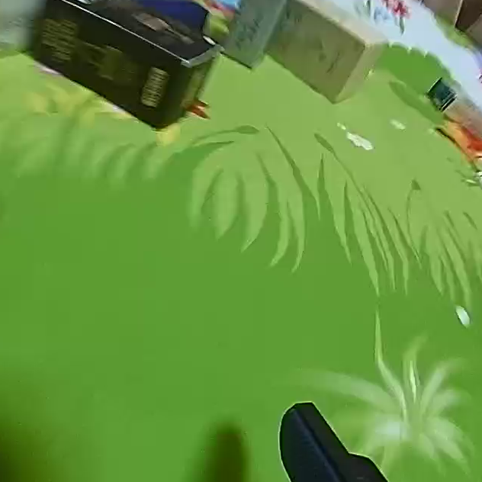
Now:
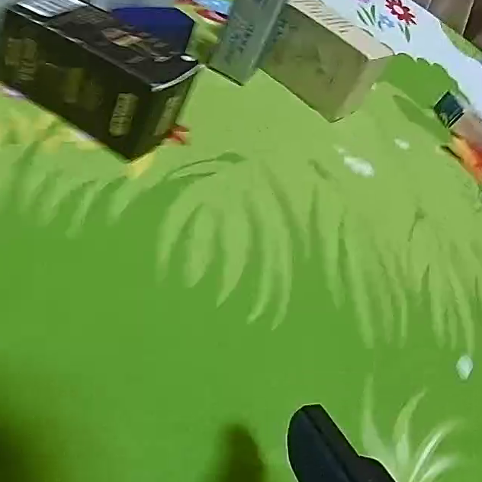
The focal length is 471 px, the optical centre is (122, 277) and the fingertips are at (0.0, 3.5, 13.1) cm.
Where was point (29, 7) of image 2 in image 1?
out of view
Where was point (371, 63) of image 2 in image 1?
[368, 51]
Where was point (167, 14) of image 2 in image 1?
[183, 4]
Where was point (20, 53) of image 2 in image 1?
[59, 33]
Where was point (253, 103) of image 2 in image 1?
[263, 85]
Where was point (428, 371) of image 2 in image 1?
[430, 315]
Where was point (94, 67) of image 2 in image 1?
[128, 46]
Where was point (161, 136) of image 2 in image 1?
[185, 109]
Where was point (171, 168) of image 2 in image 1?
[196, 137]
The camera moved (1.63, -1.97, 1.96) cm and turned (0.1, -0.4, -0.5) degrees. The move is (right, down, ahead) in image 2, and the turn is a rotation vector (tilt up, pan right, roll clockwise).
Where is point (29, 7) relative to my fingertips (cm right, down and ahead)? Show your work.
Same point in image 1: out of view, so can't triangulate
Depth by eye: about 17.9 cm
Right of the camera: about -4.1 cm
Down from the camera: about -11.8 cm
Offset = (right, down, depth) - fingertips = (-4.1, -11.8, 17.9) - (0.0, 3.5, 13.1) = (-4.1, -15.3, 4.8) cm
Is that point where the fingertips would close? no
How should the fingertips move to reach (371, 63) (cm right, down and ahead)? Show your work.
Same point in image 1: (368, 51)
Lens distortion: too large to triangulate
Depth by eye: about 22.6 cm
Right of the camera: about 14.5 cm
Down from the camera: about -12.5 cm
Offset = (right, down, depth) - fingertips = (14.5, -12.5, 22.6) - (0.0, 3.5, 13.1) = (14.5, -16.0, 9.5) cm
Is that point where the fingertips would close? no
